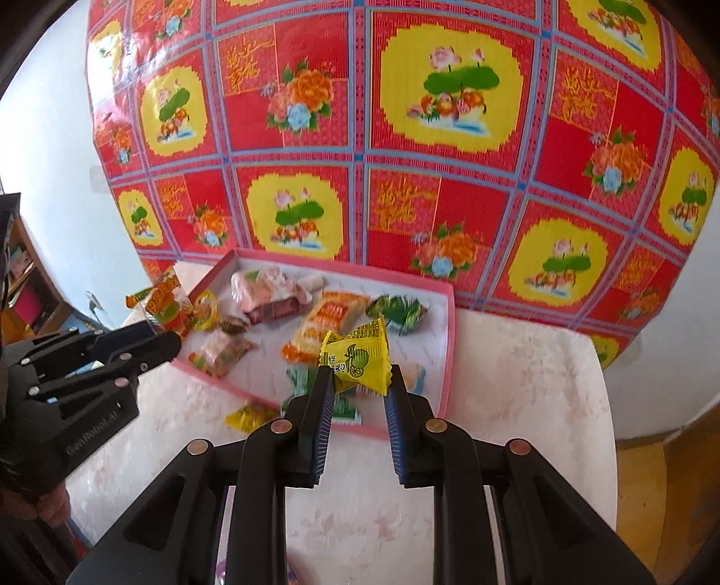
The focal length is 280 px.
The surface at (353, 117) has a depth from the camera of 19.3 cm.
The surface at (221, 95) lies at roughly 18.7 cm from the camera.
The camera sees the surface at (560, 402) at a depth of 20.8 cm.
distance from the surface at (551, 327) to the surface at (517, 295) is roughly 6.8 cm
